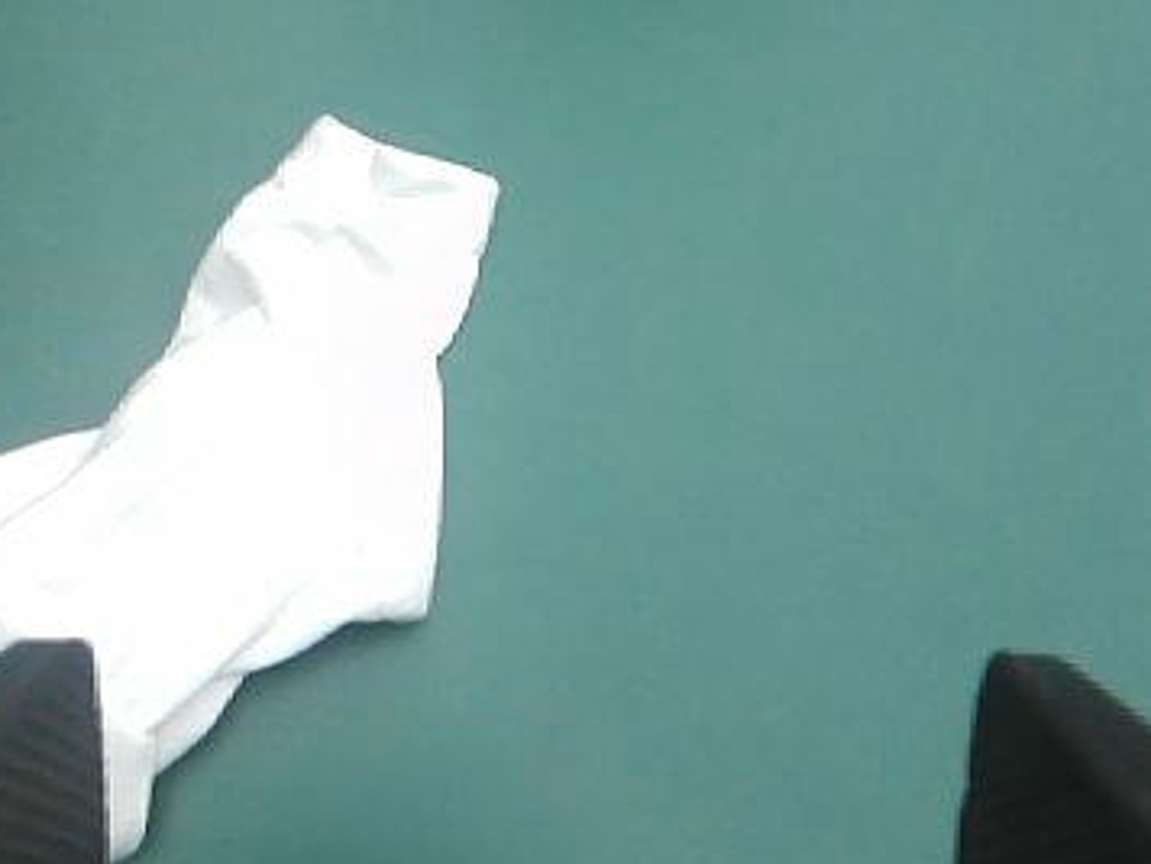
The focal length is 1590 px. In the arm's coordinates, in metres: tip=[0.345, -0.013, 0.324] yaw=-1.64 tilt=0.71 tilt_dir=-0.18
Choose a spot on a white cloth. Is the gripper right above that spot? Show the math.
White cloth: at (247, 512)
Spot straight below the gripper: (414, 860)
Error right in the picture ~ -0.040 m
Error up in the picture ~ 0.071 m
Picture right, in the arm's axes = (cos(yaw), sin(yaw)) = (cos(-1.64), sin(-1.64)) = (-0.069, -0.998)
Picture up, in the arm's axes = (-sin(yaw), cos(yaw)) = (0.998, -0.069)
Move = error right * picture right + error up * picture up = -0.040 * (-0.069, -0.998) + 0.071 * (0.998, -0.069) = (0.074, 0.035) m
New position = tip + move = (0.345, -0.013) + (0.074, 0.035) = (0.419, 0.022) m
Length of the move = sqrt(0.074**2 + 0.035**2) = 0.082 m
Lined up (within 0.02 m)? 0.082 >= 0.02, so no
